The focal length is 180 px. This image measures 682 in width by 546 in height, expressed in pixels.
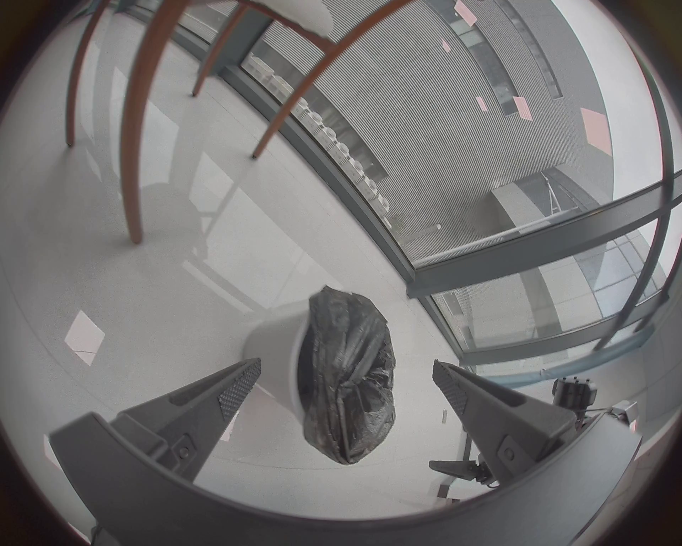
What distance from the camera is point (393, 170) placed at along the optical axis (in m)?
0.702

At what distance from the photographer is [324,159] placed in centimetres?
68.5

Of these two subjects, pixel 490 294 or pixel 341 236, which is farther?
pixel 490 294

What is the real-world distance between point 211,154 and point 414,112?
68.7 cm

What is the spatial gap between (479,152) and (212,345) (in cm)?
104.1

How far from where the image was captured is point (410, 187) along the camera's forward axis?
28.94 inches

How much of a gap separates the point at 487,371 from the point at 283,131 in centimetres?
327.0

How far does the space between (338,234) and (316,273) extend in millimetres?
215

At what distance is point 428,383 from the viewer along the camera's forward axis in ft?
3.332

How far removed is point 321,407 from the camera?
0.174 m

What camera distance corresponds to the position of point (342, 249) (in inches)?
27.53

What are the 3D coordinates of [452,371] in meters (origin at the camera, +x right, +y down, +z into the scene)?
(0.054, 0.047, 0.073)

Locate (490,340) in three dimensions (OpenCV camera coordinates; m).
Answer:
(1.489, 0.663, 1.452)

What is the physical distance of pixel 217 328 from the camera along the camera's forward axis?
0.327m

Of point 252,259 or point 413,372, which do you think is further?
point 413,372

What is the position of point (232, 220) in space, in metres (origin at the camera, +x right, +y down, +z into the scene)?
(-0.264, -0.129, 0.408)

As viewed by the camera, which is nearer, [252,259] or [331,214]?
[252,259]

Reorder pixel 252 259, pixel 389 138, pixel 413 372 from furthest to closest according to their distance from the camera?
pixel 413 372
pixel 389 138
pixel 252 259

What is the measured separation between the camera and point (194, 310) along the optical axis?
0.303 m

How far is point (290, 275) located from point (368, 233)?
0.502 m

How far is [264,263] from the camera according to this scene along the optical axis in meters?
0.449

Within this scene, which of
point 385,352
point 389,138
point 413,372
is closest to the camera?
point 385,352

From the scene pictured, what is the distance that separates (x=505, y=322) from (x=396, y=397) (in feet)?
4.061
